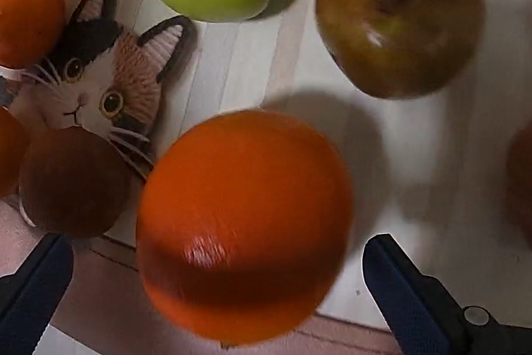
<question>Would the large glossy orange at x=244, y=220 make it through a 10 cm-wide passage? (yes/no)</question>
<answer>Yes.</answer>
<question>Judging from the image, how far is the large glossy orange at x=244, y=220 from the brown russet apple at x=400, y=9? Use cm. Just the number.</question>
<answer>7.6</answer>
